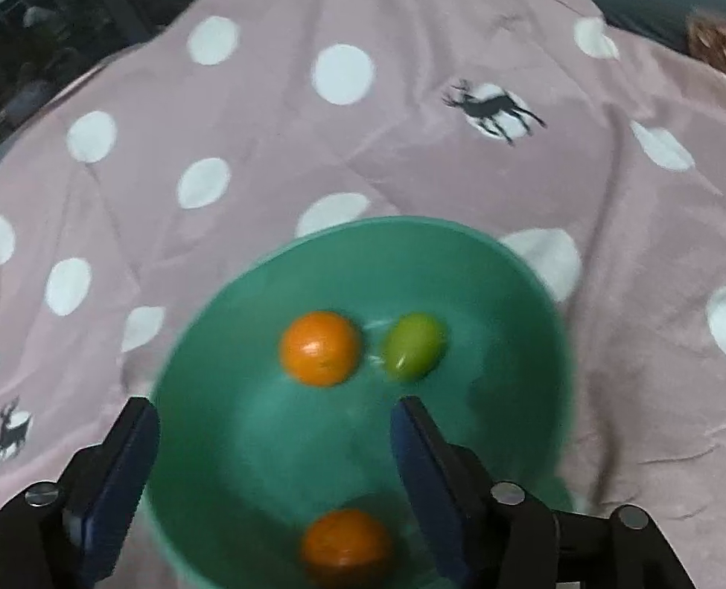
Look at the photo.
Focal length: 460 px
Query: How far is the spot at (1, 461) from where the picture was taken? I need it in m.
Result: 0.331 metres.
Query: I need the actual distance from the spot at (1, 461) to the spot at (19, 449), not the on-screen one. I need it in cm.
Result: 3.9 centimetres.
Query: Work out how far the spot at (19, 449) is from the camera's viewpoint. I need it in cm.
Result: 32.9 centimetres.
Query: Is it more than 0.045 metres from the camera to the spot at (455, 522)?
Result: Yes.
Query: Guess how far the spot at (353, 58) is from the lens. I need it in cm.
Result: 45.1 centimetres.
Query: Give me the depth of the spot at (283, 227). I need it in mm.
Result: 408 millimetres.
